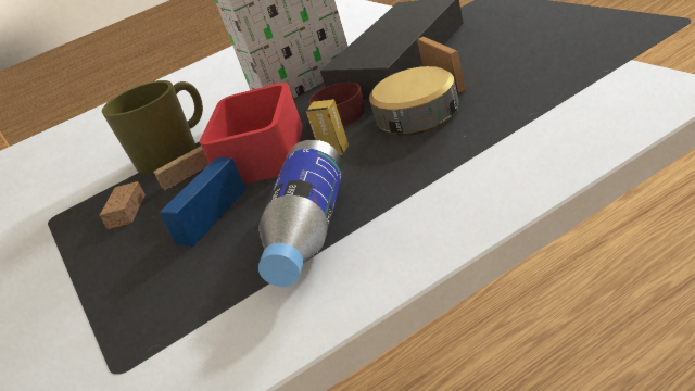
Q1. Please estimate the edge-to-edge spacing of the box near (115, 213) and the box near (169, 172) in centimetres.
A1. 1.8

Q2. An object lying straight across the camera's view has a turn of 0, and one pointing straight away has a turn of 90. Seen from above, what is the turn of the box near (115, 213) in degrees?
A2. 90

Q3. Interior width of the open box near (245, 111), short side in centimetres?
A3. 6.8

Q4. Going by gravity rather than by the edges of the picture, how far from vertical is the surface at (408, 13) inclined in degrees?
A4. 90

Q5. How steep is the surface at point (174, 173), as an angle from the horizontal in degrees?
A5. 89

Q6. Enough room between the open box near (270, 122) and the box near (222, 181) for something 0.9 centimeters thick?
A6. no

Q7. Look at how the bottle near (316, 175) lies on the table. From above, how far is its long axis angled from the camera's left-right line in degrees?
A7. 82

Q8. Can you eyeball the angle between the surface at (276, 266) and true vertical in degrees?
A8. 0

